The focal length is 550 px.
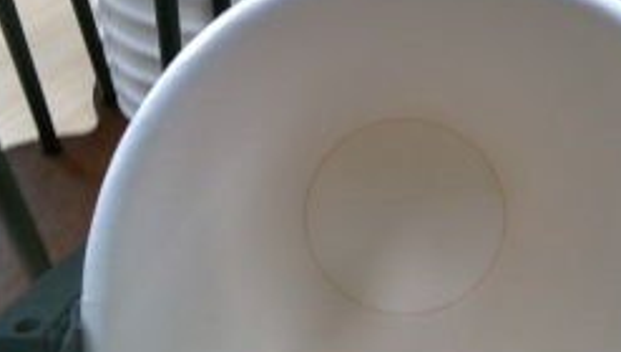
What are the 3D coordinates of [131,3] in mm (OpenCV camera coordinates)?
(-63, -61, 201)

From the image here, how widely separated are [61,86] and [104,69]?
0.164 feet

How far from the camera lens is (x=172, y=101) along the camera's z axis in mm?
65

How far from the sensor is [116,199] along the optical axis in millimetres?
66

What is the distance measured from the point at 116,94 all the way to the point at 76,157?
37 mm

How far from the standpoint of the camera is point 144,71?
219 millimetres

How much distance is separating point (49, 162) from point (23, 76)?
1.47 inches

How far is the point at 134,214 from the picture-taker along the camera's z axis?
0.225 ft

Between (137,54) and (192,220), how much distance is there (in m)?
0.153

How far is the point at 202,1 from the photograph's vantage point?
0.632 ft

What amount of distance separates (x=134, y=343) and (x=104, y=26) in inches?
6.99

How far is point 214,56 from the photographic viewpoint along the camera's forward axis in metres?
0.065

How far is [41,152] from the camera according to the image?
0.230m

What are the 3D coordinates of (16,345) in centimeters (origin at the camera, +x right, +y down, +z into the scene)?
(-3.4, 2.0, 6.3)

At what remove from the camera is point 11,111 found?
26.3cm

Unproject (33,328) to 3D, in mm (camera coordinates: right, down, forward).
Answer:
(-34, 19, 66)

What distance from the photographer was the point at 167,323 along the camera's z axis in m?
0.078

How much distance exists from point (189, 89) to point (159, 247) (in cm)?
2.3
